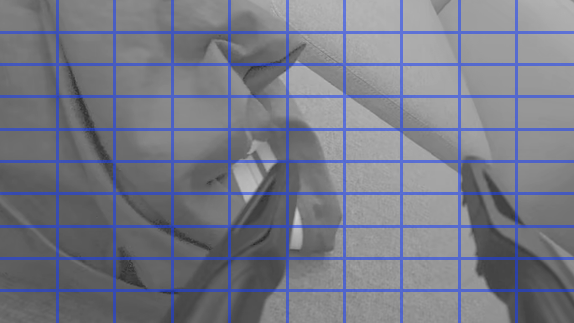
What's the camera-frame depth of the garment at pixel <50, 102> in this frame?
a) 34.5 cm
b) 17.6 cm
b)
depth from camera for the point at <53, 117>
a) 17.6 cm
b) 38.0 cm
a)
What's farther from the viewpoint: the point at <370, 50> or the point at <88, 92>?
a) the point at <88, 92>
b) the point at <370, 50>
b)
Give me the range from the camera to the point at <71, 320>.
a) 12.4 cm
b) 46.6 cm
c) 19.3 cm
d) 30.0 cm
c)
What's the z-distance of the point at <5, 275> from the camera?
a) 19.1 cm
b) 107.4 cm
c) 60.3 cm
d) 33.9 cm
a)
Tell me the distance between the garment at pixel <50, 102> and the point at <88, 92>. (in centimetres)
1.9 cm
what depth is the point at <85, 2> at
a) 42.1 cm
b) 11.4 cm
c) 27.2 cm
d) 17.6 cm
d)
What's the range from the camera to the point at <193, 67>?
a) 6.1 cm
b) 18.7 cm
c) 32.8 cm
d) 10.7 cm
b)
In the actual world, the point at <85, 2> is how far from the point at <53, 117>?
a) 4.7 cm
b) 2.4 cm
a)
